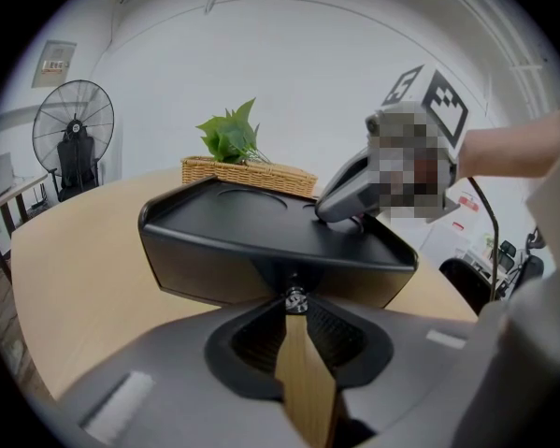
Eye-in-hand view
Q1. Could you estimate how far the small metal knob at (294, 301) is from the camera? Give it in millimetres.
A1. 97 mm

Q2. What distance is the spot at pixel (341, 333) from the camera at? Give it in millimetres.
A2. 55 mm

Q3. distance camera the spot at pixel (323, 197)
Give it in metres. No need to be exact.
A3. 0.15 m

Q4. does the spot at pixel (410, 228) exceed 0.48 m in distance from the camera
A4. yep

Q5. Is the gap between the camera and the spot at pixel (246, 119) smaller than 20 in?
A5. yep

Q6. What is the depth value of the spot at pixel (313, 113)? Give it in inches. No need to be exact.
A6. 27 in

